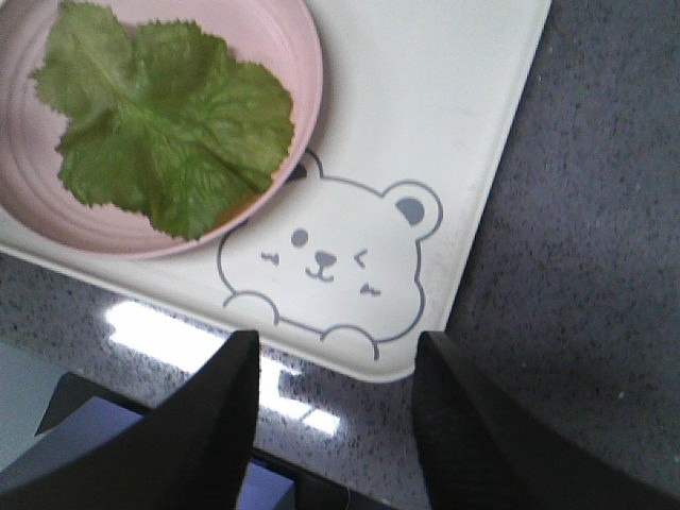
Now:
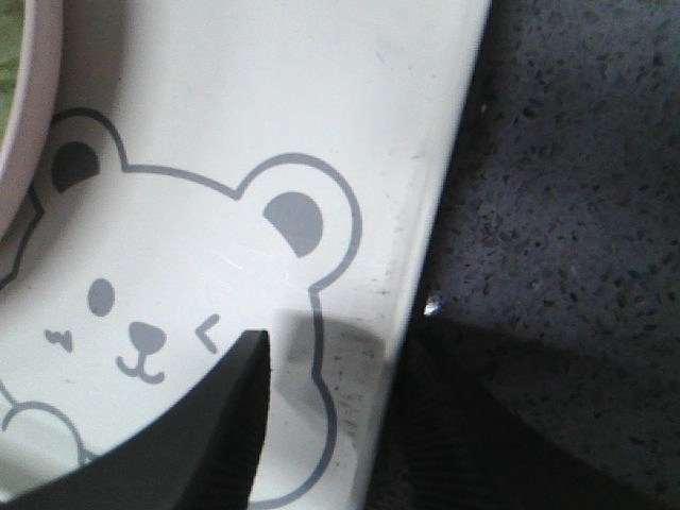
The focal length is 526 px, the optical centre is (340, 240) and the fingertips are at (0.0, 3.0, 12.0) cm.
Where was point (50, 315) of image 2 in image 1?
[265, 245]
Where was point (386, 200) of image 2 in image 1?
[455, 205]
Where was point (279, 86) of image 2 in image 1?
[407, 149]
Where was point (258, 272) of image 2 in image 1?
[390, 231]
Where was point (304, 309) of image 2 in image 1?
[412, 249]
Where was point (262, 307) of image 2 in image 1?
[390, 247]
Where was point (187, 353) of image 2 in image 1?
[348, 267]
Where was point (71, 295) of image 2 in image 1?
[281, 236]
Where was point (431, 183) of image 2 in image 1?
[481, 199]
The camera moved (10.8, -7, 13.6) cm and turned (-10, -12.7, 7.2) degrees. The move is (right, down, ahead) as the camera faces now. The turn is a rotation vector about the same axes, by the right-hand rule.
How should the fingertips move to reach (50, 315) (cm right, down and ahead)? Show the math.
Same point in image 1: (265, 245)
Lens distortion: small
With the camera's turn undone = (265, 245) rotated by (10, 12.7, -7.2) degrees = (377, 155)
Disparity in x = 377 - 50 = 327 px
Pixels from centre = 377 - 340 = 37 px
Depth = (focal length × move right - pixels from centre × move ahead) / disparity = (526 × 10.8 - 37 × 13.6) / 327 = (5680.8 - 503.2) / 327 = 5177.6 / 327 = 15.8 cm
Right of the camera = (x - centre x) × depth / focal length = (50 - 340) × 15.8 / 526 = -8.7 cm
Down from the camera = (y - centre y) × depth / focal length = (315 - 240) × 15.8 / 526 = 2.3 cm
From the fingertips = (right, down, depth) - fingertips = (-8.7, 2.3, 15.8) - (0.0, 3.0, 12.0) = (-8.7, -0.7, 3.8) cm
If I closed now, would that point be between the fingertips? no
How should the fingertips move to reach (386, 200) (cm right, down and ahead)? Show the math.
Same point in image 1: (455, 205)
Lens distortion: small
With the camera's turn undone = (455, 205) rotated by (10, 12.7, -7.2) degrees = (579, 80)
Disparity in x = 579 - 386 = 193 px
Pixels from centre = 579 - 340 = 239 px
Depth = (focal length × move right - pixels from centre × move ahead) / disparity = (526 × 10.8 - 239 × 13.6) / 193 = (5680.8 - 3250.4) / 193 = 2430.4 / 193 = 12.6 cm
Right of the camera = (x - centre x) × depth / focal length = (386 - 340) × 12.6 / 526 = 1.1 cm
Down from the camera = (y - centre y) × depth / focal length = (200 - 240) × 12.6 / 526 = -1.0 cm
From the fingertips = (right, down, depth) - fingertips = (1.1, -1.0, 12.6) - (0.0, 3.0, 12.0) = (1.1, -4.0, 0.6) cm
If I closed now, would that point be between the fingertips? no
